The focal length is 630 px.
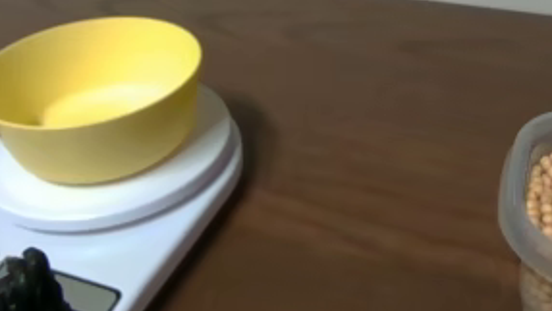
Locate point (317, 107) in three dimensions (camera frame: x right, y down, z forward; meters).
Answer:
(0.031, -0.036, 0.460)

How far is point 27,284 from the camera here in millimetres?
92

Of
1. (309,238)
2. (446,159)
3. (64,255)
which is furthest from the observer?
(446,159)

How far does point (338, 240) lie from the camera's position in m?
0.351

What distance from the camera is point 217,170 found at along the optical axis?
0.361 metres

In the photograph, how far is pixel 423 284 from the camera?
1.051ft

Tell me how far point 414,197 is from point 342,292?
82mm

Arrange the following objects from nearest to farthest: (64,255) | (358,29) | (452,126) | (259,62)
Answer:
(64,255), (452,126), (259,62), (358,29)

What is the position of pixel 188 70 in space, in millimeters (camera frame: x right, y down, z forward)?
(-48, -48, 358)

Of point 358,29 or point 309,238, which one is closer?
point 309,238

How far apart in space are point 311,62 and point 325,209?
0.180 m

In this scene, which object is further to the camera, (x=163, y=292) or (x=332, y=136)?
(x=332, y=136)

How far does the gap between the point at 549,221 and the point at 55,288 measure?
22.0 centimetres

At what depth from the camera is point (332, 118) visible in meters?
0.447

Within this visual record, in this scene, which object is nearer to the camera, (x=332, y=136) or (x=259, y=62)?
(x=332, y=136)

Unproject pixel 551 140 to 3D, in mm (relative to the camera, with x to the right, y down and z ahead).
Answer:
(138, -7, 300)

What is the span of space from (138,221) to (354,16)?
0.324 meters

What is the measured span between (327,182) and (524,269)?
0.477 feet

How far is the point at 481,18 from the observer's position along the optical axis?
561 mm

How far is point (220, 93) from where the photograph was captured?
0.485 metres

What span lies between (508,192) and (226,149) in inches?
6.62

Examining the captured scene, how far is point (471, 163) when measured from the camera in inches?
15.51

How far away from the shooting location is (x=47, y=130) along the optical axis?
0.307m
